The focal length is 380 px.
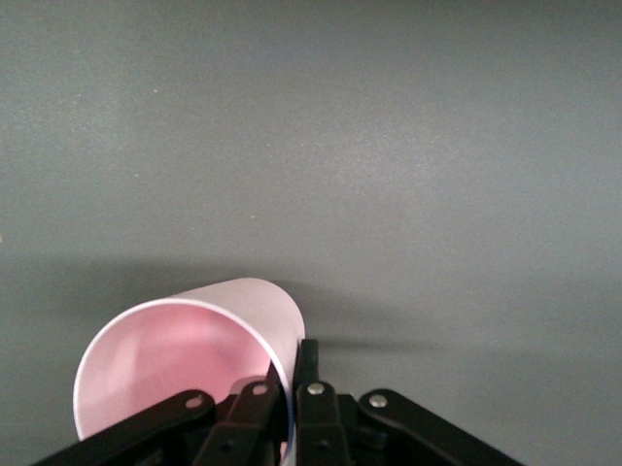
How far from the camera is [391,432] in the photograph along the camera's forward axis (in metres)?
0.10

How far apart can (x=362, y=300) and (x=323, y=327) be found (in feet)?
0.09

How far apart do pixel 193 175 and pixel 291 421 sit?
140 mm

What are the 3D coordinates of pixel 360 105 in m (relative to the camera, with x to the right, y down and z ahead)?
(0.026, -0.074, 0.214)

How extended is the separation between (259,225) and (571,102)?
0.657 feet

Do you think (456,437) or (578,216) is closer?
(456,437)

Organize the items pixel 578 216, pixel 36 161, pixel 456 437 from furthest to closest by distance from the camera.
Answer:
pixel 578 216 > pixel 36 161 > pixel 456 437

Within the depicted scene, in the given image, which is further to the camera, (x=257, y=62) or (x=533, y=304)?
(x=533, y=304)

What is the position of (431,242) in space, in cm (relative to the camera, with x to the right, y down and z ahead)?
(7.0, 0.5, 22.2)

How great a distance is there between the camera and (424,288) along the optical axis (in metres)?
0.22

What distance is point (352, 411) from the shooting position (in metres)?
0.12

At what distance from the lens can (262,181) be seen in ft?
0.70

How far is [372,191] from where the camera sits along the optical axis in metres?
0.22

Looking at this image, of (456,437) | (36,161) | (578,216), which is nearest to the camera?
(456,437)

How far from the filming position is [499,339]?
23.0 cm

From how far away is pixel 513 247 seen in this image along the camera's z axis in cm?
22.6

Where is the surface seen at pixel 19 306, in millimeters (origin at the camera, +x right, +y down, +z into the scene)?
(-164, 40, 207)

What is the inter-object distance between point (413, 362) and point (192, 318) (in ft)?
0.44

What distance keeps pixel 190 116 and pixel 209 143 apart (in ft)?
0.06

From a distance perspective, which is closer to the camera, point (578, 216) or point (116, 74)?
point (116, 74)

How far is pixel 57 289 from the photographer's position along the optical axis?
208mm

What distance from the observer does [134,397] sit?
17.2 cm

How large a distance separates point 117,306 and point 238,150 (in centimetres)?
11.1
